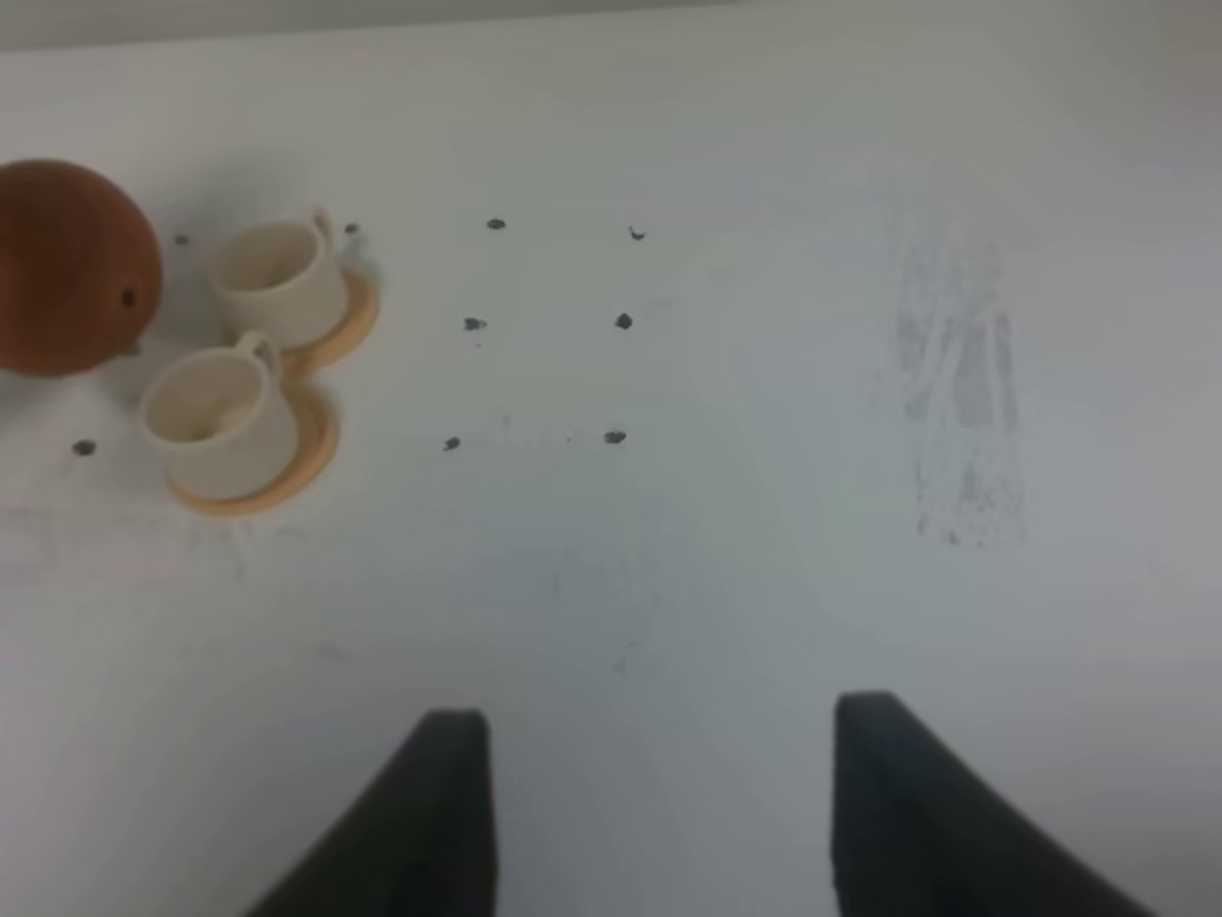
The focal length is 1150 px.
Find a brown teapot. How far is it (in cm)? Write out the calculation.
Pixel: (79, 247)
Opposite edges: (81, 167), (81, 369)
Size in the image = 369 - 167 = 202 px
Real size ≈ 7.5 cm
Depth = focal length · real size / size in the image = 1150 · 7.5 / 202 = 42.7 cm
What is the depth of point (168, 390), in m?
0.478
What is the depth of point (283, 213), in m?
0.620
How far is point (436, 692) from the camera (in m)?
0.413
